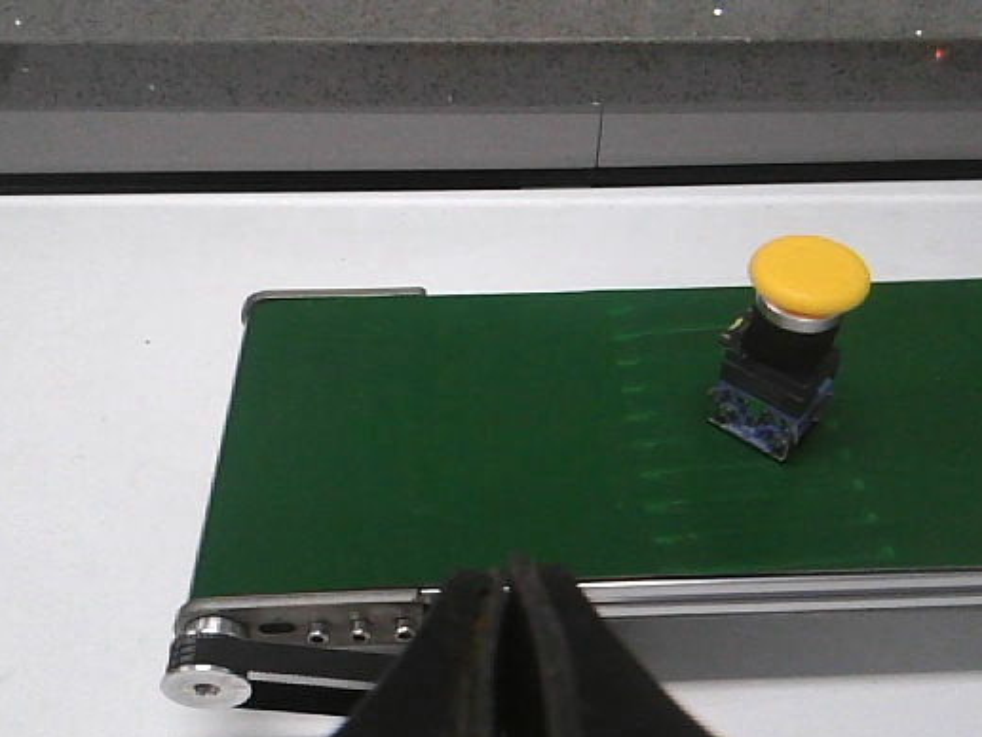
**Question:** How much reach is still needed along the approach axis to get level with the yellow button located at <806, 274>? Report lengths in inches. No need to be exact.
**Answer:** 8

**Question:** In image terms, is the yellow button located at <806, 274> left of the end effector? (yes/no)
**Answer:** no

